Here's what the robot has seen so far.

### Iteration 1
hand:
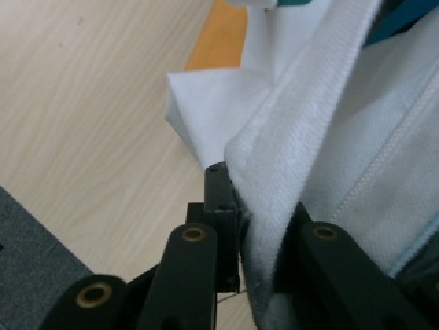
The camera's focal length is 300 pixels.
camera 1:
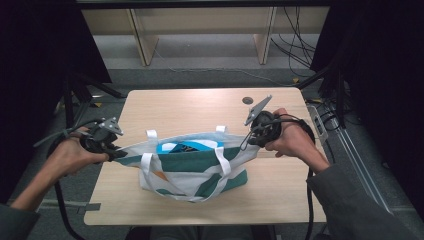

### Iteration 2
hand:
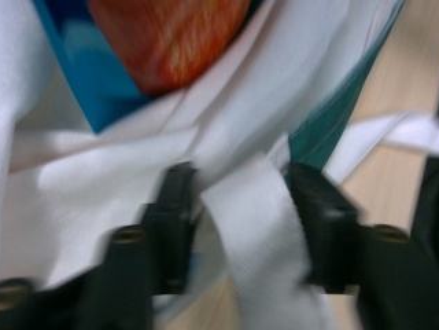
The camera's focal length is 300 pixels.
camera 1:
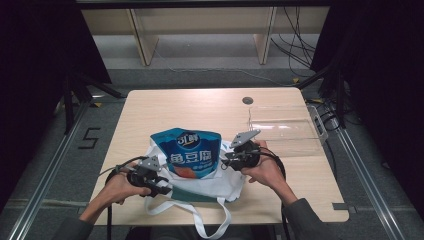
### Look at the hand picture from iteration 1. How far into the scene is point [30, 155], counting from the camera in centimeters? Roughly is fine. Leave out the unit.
31

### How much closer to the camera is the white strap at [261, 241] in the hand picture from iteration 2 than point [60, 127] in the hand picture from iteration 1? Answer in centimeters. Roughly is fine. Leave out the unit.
23


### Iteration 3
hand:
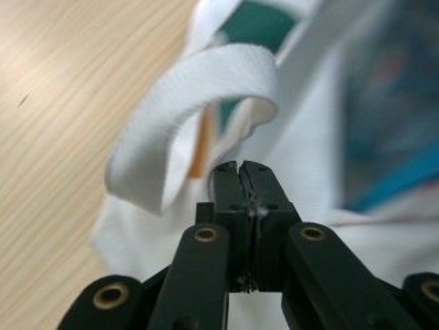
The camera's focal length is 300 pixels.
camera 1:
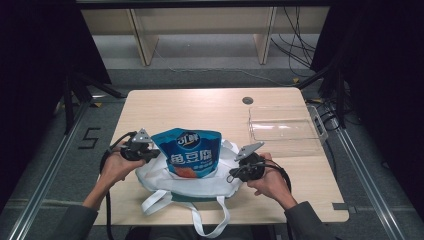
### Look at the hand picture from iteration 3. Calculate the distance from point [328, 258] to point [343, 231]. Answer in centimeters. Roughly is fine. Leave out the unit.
12

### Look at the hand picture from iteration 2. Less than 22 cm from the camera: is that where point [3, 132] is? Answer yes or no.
Yes.

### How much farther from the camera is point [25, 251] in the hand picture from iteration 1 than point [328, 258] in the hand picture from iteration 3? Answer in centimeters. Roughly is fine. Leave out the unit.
91

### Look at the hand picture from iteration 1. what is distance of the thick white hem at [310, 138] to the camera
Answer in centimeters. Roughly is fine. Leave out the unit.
8

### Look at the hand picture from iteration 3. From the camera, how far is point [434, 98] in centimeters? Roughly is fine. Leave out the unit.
19

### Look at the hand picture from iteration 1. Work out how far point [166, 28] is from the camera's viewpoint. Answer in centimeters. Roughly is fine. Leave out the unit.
30

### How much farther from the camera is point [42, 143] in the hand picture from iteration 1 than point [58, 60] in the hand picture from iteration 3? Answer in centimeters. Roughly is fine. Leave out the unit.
6

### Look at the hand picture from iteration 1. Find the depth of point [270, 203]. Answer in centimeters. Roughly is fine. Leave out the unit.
8

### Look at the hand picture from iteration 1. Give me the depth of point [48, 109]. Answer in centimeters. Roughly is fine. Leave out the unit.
31

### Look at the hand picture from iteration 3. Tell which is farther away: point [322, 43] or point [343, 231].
point [322, 43]

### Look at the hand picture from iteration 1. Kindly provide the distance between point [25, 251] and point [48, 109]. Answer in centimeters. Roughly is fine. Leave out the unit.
89

